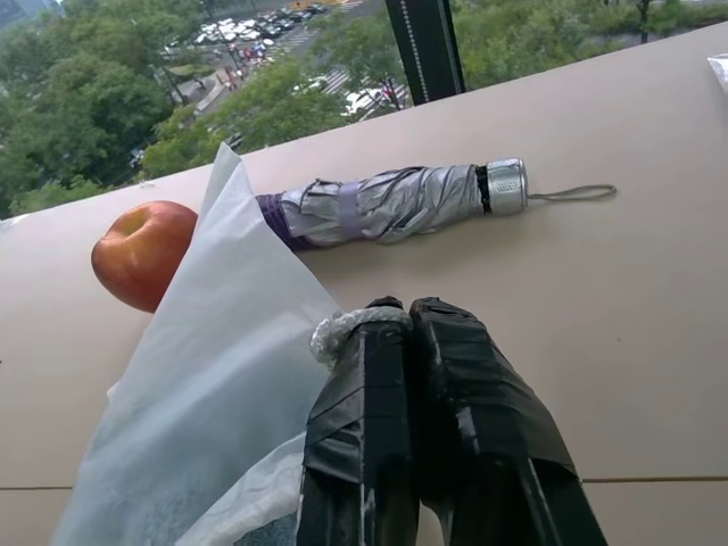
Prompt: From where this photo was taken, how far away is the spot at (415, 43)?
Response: 585 mm

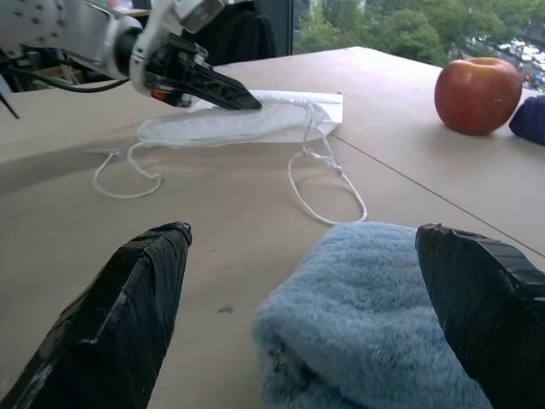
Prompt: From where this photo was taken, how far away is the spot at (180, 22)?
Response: 305 mm

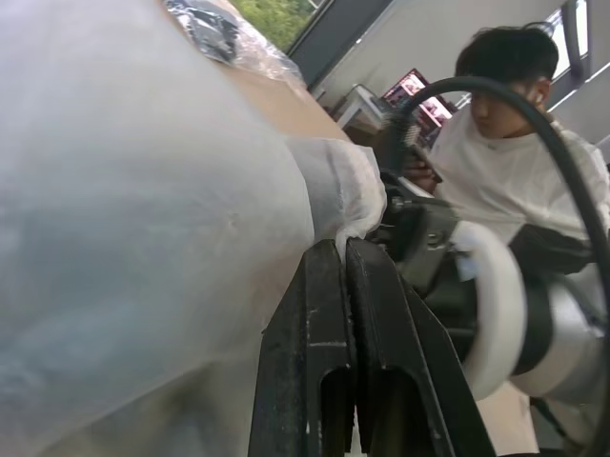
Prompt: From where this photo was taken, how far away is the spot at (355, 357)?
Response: 61 mm

